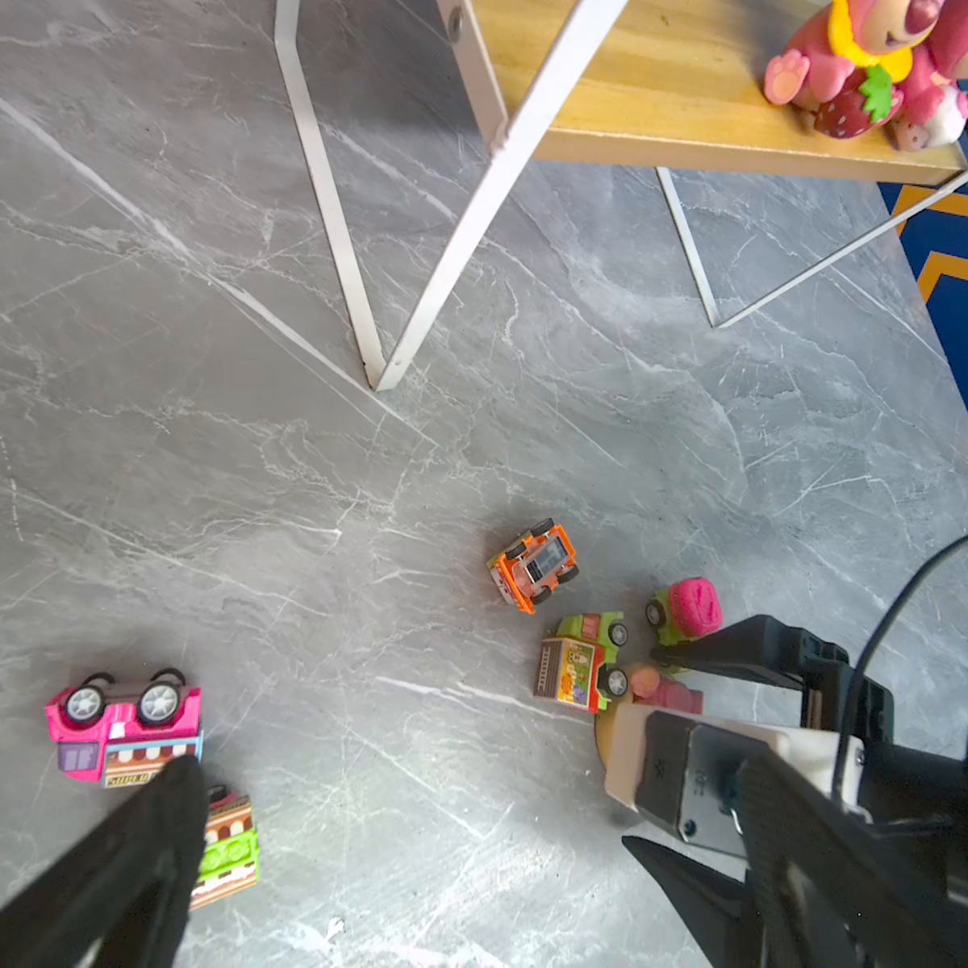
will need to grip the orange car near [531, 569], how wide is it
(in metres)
approx. 0.032 m

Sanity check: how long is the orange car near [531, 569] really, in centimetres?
approx. 4.5 cm

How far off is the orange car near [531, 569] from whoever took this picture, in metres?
approx. 0.269 m

